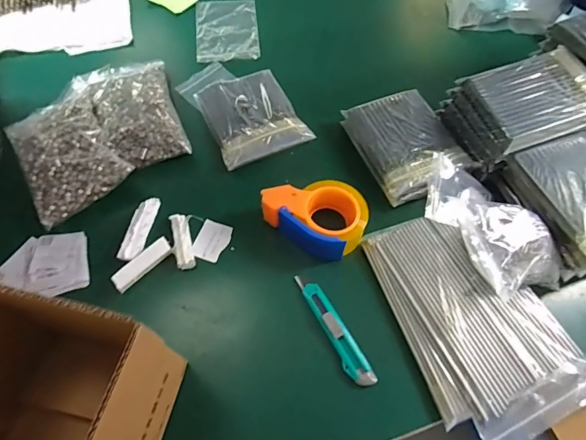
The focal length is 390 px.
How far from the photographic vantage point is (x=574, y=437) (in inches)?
34.86

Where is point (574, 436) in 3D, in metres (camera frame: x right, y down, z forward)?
(0.688, 0.529, 0.887)

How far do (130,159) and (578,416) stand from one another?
1153mm

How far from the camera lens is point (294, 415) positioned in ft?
1.732

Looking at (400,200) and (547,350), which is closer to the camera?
(547,350)

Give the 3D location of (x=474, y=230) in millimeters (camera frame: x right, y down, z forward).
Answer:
(233, 14, 482)

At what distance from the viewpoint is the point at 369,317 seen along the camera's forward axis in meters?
0.540

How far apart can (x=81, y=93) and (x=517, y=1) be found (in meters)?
0.863

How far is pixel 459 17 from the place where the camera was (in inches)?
32.44

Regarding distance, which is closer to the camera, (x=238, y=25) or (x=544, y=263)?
(x=544, y=263)

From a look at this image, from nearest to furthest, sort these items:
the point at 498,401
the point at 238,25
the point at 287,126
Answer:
the point at 498,401 < the point at 287,126 < the point at 238,25

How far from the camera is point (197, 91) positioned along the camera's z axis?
2.380 ft

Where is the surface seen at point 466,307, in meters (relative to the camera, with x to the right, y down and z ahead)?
(0.228, 0.116, 0.491)

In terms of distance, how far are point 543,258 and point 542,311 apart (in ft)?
0.242

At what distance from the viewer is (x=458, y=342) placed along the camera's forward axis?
0.475 meters

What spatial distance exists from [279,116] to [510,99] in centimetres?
36.5

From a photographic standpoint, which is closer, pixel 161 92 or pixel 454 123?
pixel 454 123

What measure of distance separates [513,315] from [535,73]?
0.371m

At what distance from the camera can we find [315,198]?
1.868ft

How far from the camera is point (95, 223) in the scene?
59.9 cm

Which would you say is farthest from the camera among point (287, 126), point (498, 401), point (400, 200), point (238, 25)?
point (238, 25)

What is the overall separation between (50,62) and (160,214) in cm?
42.7

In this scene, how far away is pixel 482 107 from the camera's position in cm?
56.8
